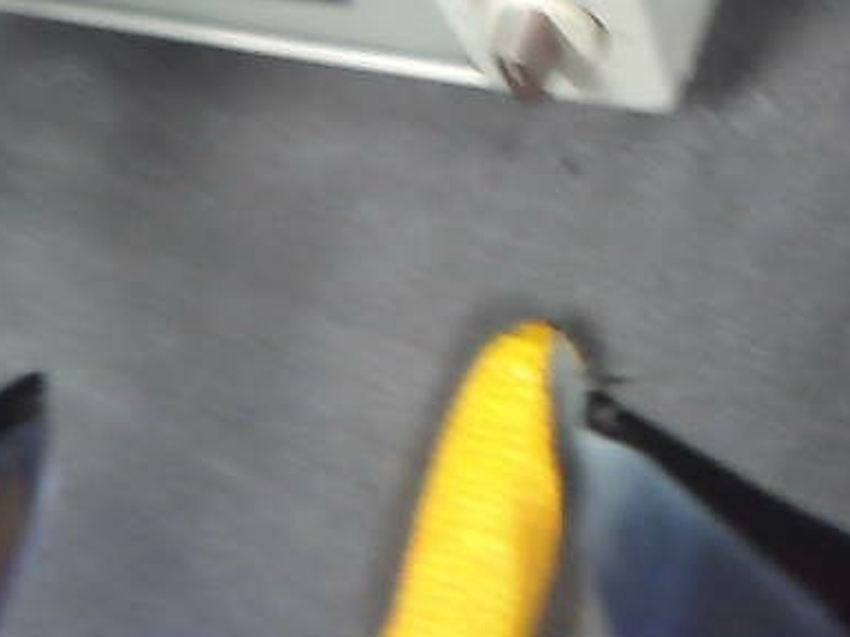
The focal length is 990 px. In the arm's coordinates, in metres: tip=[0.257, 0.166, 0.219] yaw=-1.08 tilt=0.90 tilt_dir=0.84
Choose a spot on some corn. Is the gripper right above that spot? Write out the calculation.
Corn: pixel (477, 542)
Going straight down, the gripper lands at: (553, 566)
Gap right in the picture ≈ -0.020 m
Gap up in the picture ≈ 0.006 m
Picture right, in the arm's axes = (cos(yaw), sin(yaw)) = (cos(-1.08), sin(-1.08)) = (0.471, -0.882)
Picture up, in the arm's axes = (-sin(yaw), cos(yaw)) = (0.882, 0.471)
Move = gap right × picture right + gap up × picture up = -0.020 × (0.471, -0.882) + 0.006 × (0.882, 0.471) = (-0.004, 0.020) m
Target = tip + move = (0.257, 0.166) + (-0.004, 0.020) = (0.253, 0.186) m
Distance to move = √((-0.004)² + 0.020²) = 0.02040 m
Lined up (within 0.02 m)? 0.02040 ≥ 0.02, so no
